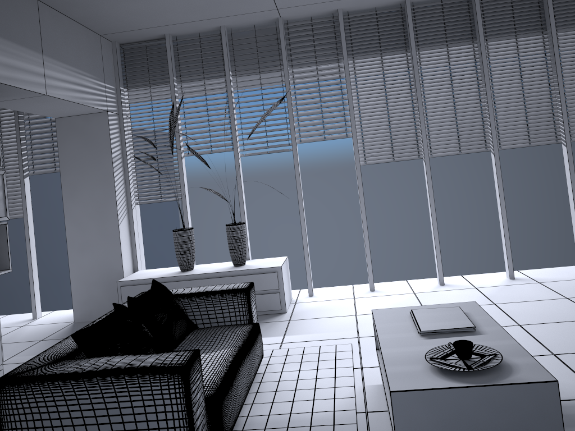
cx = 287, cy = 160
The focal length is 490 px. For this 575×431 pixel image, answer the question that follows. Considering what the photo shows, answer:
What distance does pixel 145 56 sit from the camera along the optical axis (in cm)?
572

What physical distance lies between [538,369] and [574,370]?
109 cm

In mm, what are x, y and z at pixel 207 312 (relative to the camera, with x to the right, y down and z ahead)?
(-566, 1075, 3502)

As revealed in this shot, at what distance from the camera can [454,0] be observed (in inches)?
211

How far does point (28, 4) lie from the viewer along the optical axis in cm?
412

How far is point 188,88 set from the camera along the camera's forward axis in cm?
626

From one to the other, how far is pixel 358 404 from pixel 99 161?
380cm

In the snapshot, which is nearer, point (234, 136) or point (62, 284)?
point (234, 136)

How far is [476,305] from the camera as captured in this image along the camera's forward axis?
3023 millimetres

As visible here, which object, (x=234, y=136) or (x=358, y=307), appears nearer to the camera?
(x=358, y=307)

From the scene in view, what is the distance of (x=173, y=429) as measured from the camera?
6.84ft

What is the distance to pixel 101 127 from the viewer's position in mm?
5343

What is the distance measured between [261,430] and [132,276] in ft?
9.81

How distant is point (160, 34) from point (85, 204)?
2051 mm

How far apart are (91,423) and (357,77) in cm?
422

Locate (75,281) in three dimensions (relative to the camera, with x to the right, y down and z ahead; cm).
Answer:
(-228, 130, 533)

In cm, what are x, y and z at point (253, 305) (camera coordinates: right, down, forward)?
(-25, 106, 361)

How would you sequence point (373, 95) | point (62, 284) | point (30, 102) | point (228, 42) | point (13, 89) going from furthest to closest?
1. point (62, 284)
2. point (228, 42)
3. point (373, 95)
4. point (30, 102)
5. point (13, 89)

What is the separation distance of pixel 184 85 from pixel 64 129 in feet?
4.52

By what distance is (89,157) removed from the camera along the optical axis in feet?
17.6

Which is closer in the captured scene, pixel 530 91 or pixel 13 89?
pixel 13 89

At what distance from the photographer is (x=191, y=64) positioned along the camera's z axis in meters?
5.65

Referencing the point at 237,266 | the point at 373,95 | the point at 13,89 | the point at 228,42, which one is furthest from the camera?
the point at 228,42
